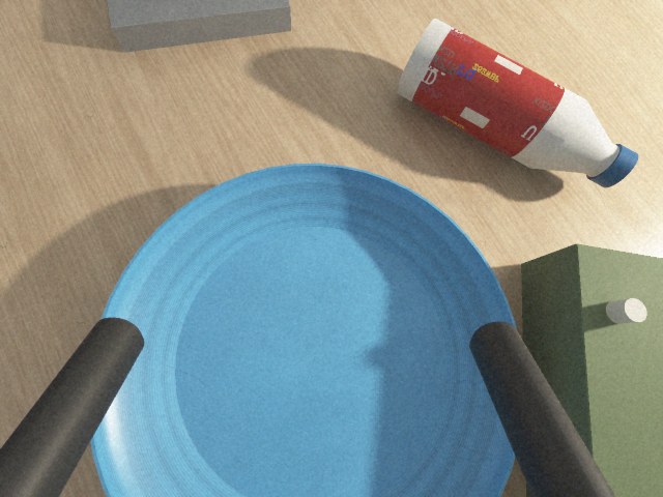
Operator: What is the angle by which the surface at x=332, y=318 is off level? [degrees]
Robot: 0 degrees
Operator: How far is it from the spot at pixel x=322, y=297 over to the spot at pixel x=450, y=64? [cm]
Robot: 18.7 cm
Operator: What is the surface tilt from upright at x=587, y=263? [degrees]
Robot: 90 degrees
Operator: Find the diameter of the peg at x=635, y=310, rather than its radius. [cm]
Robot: 1.3 cm
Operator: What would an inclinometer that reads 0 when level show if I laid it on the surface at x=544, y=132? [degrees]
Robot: 51 degrees
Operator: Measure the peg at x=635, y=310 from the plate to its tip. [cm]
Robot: 1.2 cm
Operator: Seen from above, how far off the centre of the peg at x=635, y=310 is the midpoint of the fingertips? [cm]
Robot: 18.2 cm
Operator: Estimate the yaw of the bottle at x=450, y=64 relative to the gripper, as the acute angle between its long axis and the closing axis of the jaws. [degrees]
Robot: 30 degrees
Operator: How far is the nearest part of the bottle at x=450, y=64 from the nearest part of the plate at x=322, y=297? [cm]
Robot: 7.8 cm
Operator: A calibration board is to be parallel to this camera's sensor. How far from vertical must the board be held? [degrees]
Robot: 73 degrees
